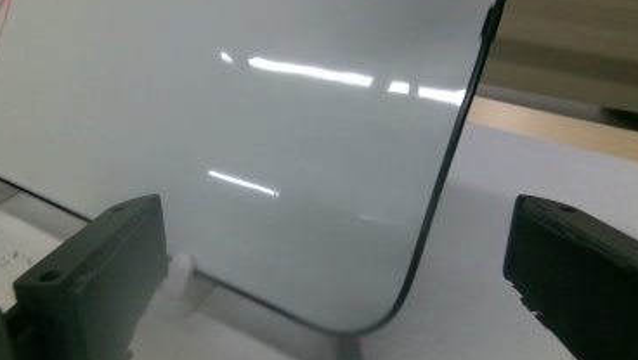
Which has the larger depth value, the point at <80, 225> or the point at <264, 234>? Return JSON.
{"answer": "point at <80, 225>"}
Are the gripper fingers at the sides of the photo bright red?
No, they're dark grey or black.
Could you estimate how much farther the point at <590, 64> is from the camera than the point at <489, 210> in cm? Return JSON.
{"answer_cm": 97.5}
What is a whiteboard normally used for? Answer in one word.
Writing
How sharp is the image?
The image is somewhat soft and grainy, without crisp fine detail.
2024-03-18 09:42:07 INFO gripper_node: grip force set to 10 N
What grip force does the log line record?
10 N
